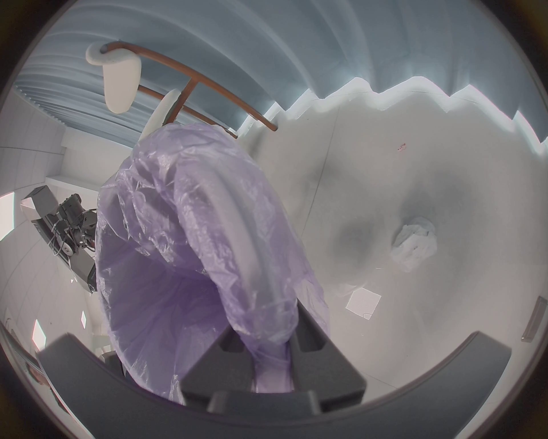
[request] Guess how far the point at [361, 111] is from the lens. Reply in plain English.
[reply] Looking through the camera, the point at [361, 111] is about 36.7 cm away.
[request] Tell me how far into the scene the point at [315, 168] sits, measured from the camera. Reply in plain English.
[reply] In camera coordinates, the point at [315, 168] has a depth of 44.5 cm.
[request] What depth would a depth sensor at the camera report for the point at [381, 144]? Reply in plain English.
[reply] The point at [381, 144] lies at roughly 31.8 cm from the camera.
[request] How far does the camera sit from the point at [354, 334]? Reply in plain English.
[reply] Measured from the camera, the point at [354, 334] is 27.4 cm away.
[request] what depth is the point at [371, 203] at
Reply in plain English.
[reply] Along the camera's viewing axis, the point at [371, 203] is 32.0 cm out.
[request] Distance, the point at [315, 168] to the point at [361, 111]? Reply in plain English.
[reply] The distance from the point at [315, 168] to the point at [361, 111] is 25.3 cm.
[request] Estimate the distance from the camera to the point at [370, 246]. Reply in plain English.
[reply] Looking through the camera, the point at [370, 246] is about 30.5 cm away.
